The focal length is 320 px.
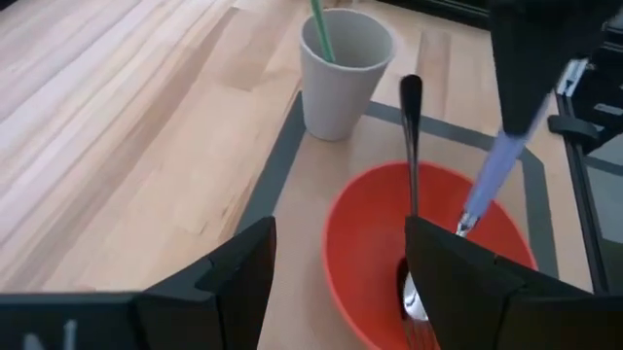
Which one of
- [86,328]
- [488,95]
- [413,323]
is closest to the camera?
[86,328]

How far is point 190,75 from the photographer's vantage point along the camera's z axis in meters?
0.373

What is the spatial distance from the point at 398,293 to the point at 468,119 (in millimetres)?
245

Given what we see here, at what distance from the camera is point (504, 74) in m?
0.183

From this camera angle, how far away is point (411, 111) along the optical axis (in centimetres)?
24.8

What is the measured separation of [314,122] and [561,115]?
1.104ft

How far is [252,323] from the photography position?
0.080m

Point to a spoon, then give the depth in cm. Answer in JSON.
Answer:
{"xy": [413, 185], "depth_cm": 24.2}

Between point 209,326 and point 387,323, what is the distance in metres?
0.213

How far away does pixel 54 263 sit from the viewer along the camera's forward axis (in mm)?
249

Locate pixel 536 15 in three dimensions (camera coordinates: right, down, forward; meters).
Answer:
(0.119, -0.087, 0.166)

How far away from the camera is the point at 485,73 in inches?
17.24

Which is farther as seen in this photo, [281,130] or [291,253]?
[281,130]

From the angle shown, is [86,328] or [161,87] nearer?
[86,328]

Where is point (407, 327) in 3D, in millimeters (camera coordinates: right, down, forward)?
(70, 112, 236)

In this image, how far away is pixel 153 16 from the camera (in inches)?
16.66

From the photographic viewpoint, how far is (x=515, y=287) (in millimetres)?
59
